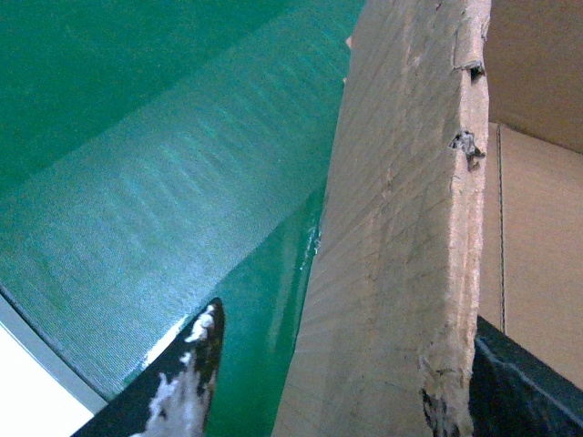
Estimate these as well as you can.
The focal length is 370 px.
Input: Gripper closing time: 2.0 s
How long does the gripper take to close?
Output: The gripper takes 2.0 s to close.
Input: Find the left/right offset of the belt located at (138, 182) relative to the tips of the gripper. I need it in millimetres.
Output: left by 129
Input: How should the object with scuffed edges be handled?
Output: Grip it gently on its flat sides, avoiding the worn edge so it isn't torn or crushed further.
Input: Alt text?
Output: A close-up of a worn brown cardboard box against a smooth green surface, with dark gripper parts at the bottom.
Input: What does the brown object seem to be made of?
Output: Cardboard
